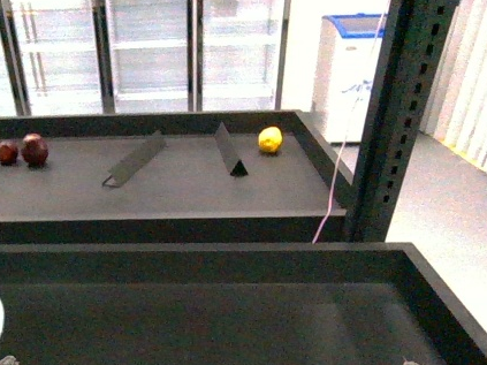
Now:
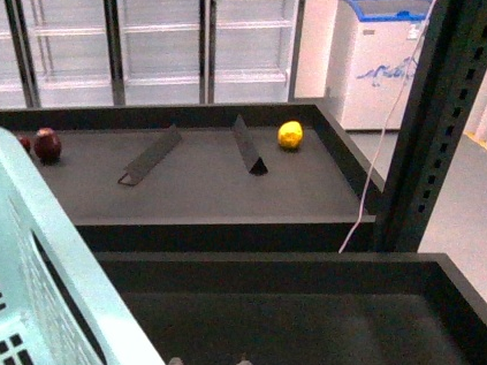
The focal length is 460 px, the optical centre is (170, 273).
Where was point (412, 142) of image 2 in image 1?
[375, 135]
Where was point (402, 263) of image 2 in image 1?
[369, 251]
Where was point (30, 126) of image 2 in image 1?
[18, 133]
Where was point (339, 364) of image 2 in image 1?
[308, 345]
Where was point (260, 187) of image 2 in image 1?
[240, 187]
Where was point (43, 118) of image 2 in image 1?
[30, 125]
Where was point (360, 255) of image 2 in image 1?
[331, 244]
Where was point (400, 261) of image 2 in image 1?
[367, 250]
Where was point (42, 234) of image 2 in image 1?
moved
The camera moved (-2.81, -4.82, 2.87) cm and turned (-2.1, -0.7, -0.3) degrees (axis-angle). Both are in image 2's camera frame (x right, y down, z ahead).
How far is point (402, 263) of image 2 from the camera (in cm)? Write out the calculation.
In image 1: (369, 251)
Lens distortion: small
Without the rotation = (369, 251) rotated by (2.1, 0.7, 0.3) degrees = (376, 235)
Disparity in y = 235 - 263 = -28 px
Pixels from centre = 235 - 273 = -38 px
Depth = (focal length × move down - pixels from centre × move ahead) / disparity = (460 × (-4.82) - (-38) × 2.87) / (-28) = (-2217.2 - (-109.06)) / (-28) = -2108.14 / (-28) = 75.3 cm
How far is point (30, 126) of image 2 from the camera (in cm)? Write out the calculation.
In image 1: (18, 133)
Lens distortion: small
Without the rotation = (18, 133) rotated by (2.1, 0.7, 0.3) degrees = (23, 114)
Disparity in y = 114 - 126 = -12 px
Pixels from centre = 114 - 273 = -159 px
Depth = (focal length × move down - pixels from centre × move ahead) / disparity = (460 × (-4.82) - (-159) × 2.87) / (-12) = (-2217.2 - (-456.33)) / (-12) = -1760.87 / (-12) = 146.7 cm
